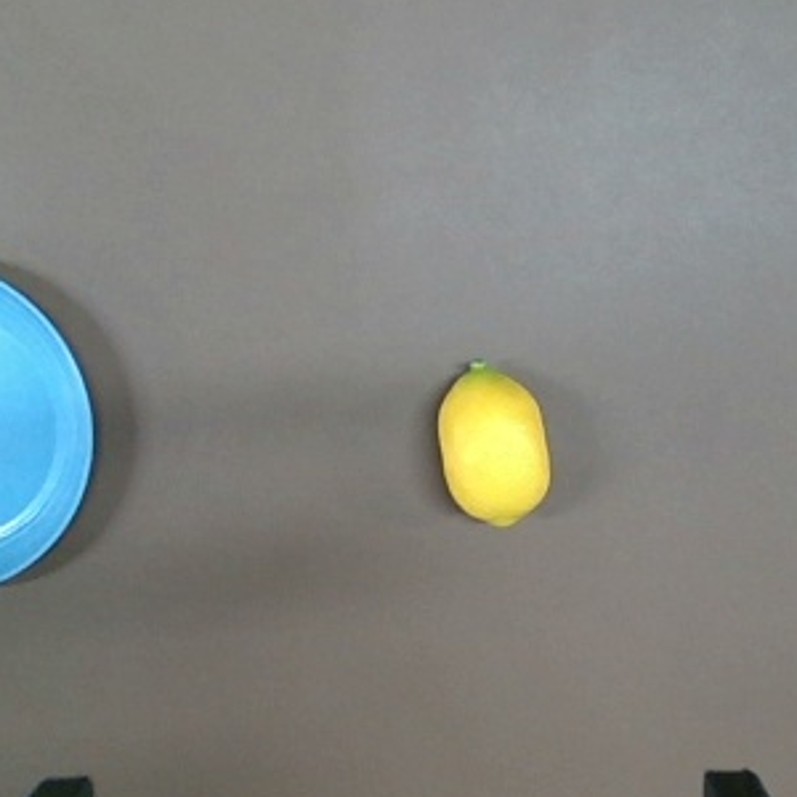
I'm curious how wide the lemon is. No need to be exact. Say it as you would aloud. Six centimetres
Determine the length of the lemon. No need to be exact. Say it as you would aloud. Nine centimetres
